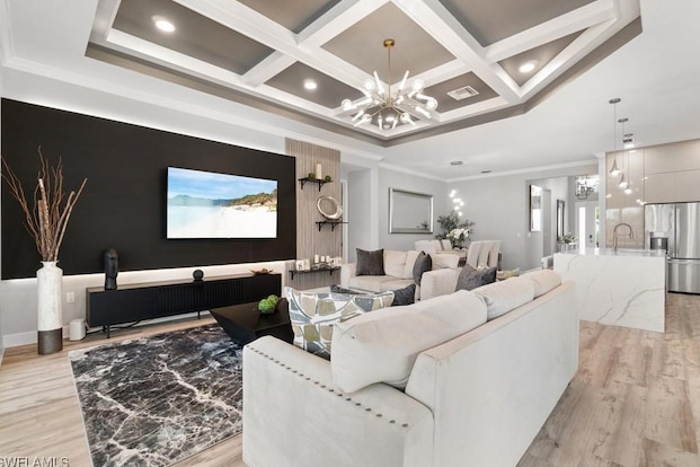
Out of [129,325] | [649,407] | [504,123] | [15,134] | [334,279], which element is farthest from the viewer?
[334,279]

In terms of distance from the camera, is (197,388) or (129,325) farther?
(129,325)

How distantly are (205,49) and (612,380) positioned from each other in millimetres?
4667

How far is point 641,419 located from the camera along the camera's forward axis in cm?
203

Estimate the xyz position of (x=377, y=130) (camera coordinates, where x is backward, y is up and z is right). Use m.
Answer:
(-5.79, 1.78, 0.47)

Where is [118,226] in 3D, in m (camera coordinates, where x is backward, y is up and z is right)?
(-3.82, 0.08, -2.63)

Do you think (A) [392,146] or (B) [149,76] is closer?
(B) [149,76]

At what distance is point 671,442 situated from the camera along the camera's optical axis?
1.81 meters

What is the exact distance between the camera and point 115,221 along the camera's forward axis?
12.5 feet

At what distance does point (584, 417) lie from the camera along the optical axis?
2.05 metres

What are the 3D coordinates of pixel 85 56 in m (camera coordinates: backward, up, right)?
(-3.12, 1.64, -2.46)

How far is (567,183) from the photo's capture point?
11.0 m

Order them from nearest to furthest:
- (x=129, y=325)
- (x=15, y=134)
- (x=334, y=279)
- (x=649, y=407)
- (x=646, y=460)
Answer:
1. (x=646, y=460)
2. (x=649, y=407)
3. (x=15, y=134)
4. (x=129, y=325)
5. (x=334, y=279)

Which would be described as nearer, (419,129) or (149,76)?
(149,76)

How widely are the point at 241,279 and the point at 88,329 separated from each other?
1.70m

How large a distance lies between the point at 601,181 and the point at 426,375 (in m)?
7.67

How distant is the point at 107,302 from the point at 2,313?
872 millimetres

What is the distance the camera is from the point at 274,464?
137 cm

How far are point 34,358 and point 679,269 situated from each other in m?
9.21

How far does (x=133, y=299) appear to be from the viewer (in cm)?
366

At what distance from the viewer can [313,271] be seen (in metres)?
5.62

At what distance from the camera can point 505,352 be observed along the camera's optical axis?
4.68 ft

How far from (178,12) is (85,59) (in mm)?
1118
